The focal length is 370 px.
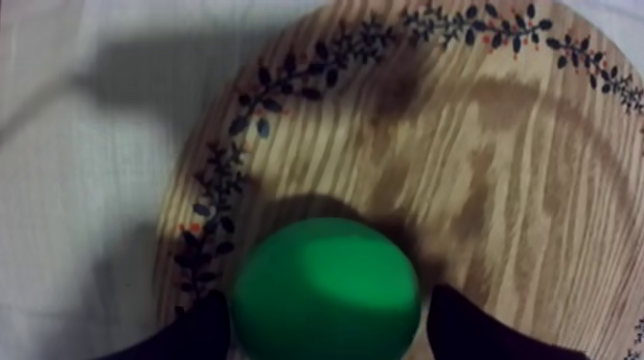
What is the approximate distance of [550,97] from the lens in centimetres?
15.5

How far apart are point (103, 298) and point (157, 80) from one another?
119 mm

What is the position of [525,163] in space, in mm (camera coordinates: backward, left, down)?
(-159, -98, -10)

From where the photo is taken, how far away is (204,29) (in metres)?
0.15

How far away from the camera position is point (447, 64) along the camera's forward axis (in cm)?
15.3

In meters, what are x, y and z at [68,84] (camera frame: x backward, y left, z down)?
(-0.149, 0.127, -0.050)

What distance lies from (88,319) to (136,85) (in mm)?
133

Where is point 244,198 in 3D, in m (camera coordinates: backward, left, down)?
(-0.159, 0.033, 0.007)

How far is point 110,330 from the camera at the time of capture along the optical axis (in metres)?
0.17

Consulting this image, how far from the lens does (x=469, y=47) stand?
0.15m

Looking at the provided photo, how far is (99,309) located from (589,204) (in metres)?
0.28

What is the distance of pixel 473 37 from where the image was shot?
150mm

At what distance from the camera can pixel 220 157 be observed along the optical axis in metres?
0.16

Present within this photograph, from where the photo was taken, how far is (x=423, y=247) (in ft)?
0.54

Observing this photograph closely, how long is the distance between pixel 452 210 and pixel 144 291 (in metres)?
0.16

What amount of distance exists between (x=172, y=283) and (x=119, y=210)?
45 mm

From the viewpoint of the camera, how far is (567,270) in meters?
0.17

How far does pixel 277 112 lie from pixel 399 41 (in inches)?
2.41
